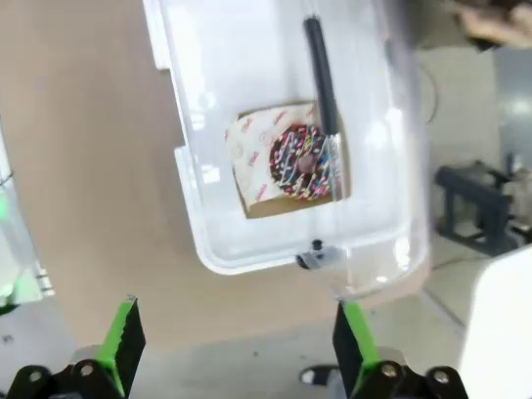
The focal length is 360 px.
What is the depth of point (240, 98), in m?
0.42
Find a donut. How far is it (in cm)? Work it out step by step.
Pixel: (299, 158)
Opposite edges: (296, 123), (301, 199)
Size in the image = √((301 - 296)² + (199 - 123)²) = 76 px
Real size ≈ 9.4 cm
Depth = focal length · real size / size in the image = 360 · 9.4 / 76 = 44.5 cm
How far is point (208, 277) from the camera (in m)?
0.51
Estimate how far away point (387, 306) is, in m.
1.51
